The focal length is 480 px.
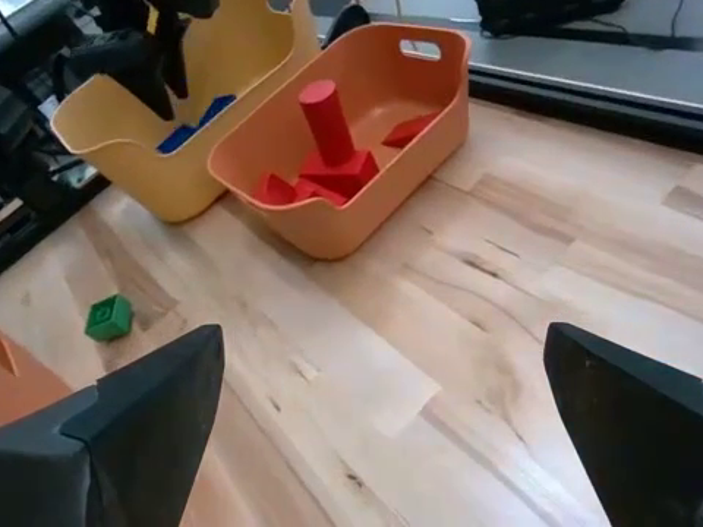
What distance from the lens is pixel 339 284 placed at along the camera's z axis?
1.186ft

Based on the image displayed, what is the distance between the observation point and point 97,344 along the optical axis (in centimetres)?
42.2

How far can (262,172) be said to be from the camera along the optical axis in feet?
1.41

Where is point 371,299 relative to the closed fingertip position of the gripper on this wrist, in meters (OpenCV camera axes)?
(0.007, 0.007, 0.232)

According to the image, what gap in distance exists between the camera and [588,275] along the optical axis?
292 mm

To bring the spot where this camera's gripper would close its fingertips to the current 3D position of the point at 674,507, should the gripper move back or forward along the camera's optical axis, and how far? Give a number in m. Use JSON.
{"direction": "back", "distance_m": 0.039}

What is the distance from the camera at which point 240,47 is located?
58.8cm

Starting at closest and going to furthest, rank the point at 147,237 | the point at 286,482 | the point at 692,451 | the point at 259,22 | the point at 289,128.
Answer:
the point at 692,451, the point at 286,482, the point at 289,128, the point at 147,237, the point at 259,22

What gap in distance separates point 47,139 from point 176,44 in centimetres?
25.3

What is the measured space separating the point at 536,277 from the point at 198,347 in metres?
0.26

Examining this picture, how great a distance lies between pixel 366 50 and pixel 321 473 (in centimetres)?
36.3

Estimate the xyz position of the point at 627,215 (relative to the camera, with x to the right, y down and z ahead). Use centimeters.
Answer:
(17.6, -3.0, 30.7)

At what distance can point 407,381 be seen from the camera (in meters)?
0.29

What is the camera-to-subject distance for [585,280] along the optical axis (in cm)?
29.0

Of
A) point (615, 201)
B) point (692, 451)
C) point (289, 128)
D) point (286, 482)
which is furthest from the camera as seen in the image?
point (289, 128)

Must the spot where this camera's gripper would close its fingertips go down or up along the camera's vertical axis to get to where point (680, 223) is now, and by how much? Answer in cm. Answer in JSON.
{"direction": "up", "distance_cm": 4.3}

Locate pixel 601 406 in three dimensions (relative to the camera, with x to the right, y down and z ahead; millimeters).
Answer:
(45, 26, 86)

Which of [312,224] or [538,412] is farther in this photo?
[312,224]

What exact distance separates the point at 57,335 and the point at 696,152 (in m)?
0.55

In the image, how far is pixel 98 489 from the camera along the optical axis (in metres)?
0.06

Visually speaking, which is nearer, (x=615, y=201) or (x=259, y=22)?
(x=615, y=201)

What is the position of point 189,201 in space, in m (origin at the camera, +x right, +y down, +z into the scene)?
(-0.162, -0.062, 0.468)

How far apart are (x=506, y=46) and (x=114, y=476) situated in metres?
2.24

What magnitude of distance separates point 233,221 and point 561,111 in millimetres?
304

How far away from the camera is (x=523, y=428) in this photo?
0.828 ft

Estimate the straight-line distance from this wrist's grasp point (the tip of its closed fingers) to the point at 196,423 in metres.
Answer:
0.04
